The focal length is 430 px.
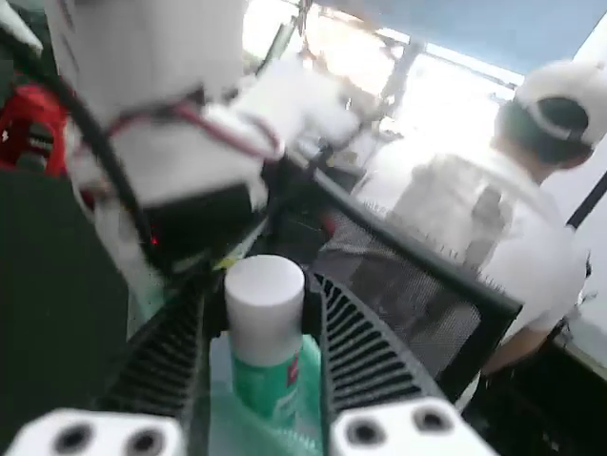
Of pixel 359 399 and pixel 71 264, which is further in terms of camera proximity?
pixel 71 264

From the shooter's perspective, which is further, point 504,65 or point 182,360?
point 504,65

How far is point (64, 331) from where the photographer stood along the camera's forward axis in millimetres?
364

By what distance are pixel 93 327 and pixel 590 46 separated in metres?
2.073

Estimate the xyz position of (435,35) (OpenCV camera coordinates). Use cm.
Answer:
(65.8, -95.5, 215.7)

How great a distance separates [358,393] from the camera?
0.087 metres

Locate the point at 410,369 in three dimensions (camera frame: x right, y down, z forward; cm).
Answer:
(2.2, 3.0, 9.2)

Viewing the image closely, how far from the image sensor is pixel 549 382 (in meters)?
1.236

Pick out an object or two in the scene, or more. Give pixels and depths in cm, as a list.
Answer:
- glue stick (264, 322): 11.9 cm

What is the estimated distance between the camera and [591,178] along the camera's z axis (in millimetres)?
1649

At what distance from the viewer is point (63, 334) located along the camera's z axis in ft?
1.186

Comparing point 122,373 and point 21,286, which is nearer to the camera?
point 122,373

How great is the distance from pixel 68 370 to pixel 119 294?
0.389ft

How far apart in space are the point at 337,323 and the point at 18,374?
304 millimetres

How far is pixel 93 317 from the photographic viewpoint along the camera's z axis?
0.396 m

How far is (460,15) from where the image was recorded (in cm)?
207.2

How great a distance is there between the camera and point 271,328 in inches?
4.77
